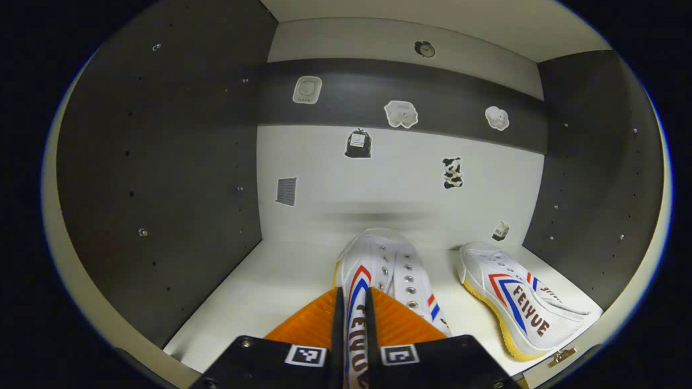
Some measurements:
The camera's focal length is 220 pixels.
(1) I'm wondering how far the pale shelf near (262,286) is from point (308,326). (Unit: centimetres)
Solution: 15.5 centimetres
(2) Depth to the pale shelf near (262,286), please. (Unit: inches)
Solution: 8.4 inches
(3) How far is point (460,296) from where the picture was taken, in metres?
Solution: 0.203 metres
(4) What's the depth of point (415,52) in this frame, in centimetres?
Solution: 26.0 centimetres
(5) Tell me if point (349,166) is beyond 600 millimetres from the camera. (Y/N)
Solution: N
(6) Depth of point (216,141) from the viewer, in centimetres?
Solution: 19.1 centimetres
